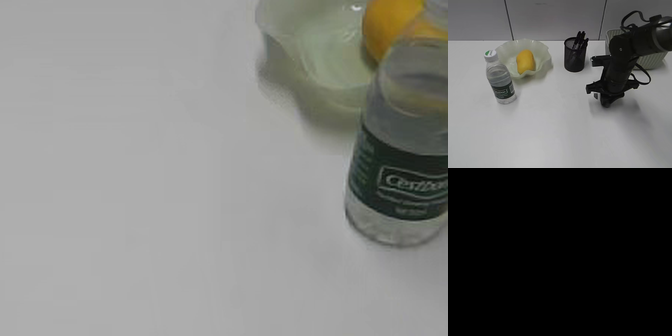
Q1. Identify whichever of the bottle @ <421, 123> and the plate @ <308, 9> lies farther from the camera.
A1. the plate

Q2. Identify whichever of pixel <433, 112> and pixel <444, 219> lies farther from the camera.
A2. pixel <444, 219>

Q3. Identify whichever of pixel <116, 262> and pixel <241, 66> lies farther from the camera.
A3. pixel <241, 66>

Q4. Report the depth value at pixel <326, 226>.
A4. ~468 millimetres

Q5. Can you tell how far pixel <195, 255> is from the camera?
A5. ~444 millimetres

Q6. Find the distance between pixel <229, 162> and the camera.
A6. ~505 millimetres

